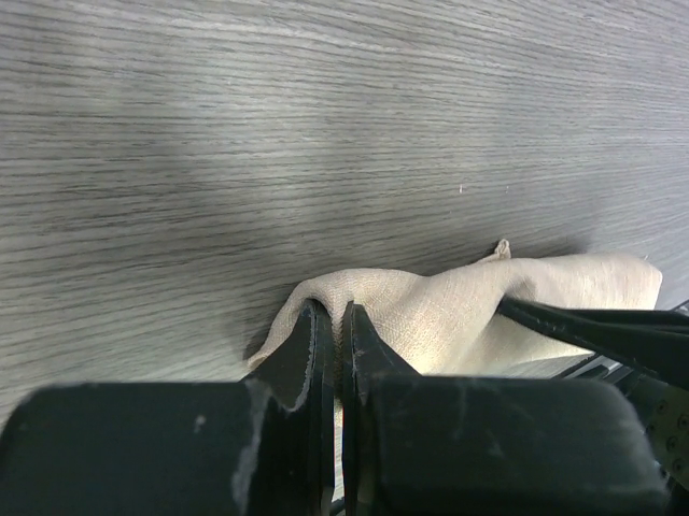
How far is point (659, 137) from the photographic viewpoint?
0.281 metres

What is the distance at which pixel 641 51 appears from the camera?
22.4 cm

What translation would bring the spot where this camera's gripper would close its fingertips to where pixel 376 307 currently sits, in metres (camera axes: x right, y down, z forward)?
(0.015, -0.001, 0.007)

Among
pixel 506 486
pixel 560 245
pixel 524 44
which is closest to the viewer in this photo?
pixel 506 486

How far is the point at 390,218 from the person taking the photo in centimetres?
16.7

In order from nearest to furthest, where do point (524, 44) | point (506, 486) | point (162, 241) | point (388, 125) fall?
1. point (506, 486)
2. point (162, 241)
3. point (388, 125)
4. point (524, 44)

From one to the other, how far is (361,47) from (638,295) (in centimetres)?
22.2

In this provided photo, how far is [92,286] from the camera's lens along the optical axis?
0.113m

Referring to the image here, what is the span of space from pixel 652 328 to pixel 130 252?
0.178 meters

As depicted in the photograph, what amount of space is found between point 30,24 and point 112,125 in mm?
23

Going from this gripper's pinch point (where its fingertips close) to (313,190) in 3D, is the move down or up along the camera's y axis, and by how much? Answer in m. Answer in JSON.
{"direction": "up", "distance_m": 0.041}

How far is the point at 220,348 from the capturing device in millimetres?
145

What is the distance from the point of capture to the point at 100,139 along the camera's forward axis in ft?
0.329

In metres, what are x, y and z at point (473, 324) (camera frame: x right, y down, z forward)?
(0.053, 0.027, 0.176)

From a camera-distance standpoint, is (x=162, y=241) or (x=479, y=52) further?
(x=479, y=52)

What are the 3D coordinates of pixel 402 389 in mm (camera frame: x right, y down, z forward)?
(5, 11, 34)

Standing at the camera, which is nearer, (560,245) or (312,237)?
(312,237)

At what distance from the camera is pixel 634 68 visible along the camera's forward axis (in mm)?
227

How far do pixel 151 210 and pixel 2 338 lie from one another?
0.048m

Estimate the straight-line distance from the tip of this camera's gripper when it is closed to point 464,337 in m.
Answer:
0.060

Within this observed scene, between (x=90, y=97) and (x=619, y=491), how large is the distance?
116mm

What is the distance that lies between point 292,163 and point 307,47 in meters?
0.034

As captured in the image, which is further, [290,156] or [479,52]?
[479,52]

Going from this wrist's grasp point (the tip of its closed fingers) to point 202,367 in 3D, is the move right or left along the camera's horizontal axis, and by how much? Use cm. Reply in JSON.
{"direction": "left", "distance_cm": 4.6}

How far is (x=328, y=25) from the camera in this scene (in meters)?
0.121

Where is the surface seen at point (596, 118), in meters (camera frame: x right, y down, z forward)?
(0.136, -0.077, 0.226)

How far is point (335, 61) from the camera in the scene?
12.7cm
